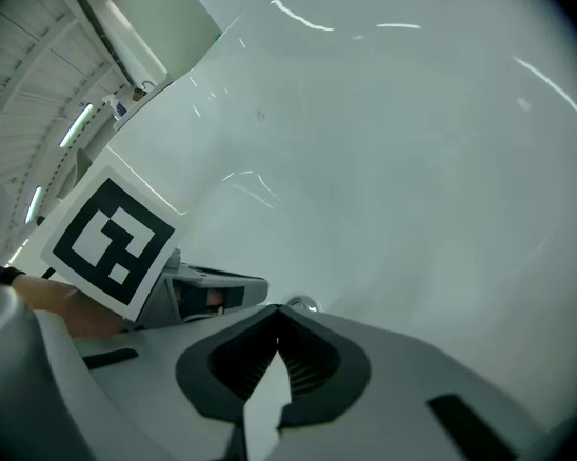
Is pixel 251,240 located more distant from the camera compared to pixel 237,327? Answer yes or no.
Yes

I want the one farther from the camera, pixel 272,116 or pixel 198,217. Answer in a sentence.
Of pixel 272,116 and pixel 198,217, the camera is farther from pixel 198,217.

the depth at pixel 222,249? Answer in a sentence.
The range from the camera to pixel 222,249 is 17.1 inches.

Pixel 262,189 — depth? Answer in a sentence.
From where the picture was taken, pixel 262,189 is about 18.2 inches away.

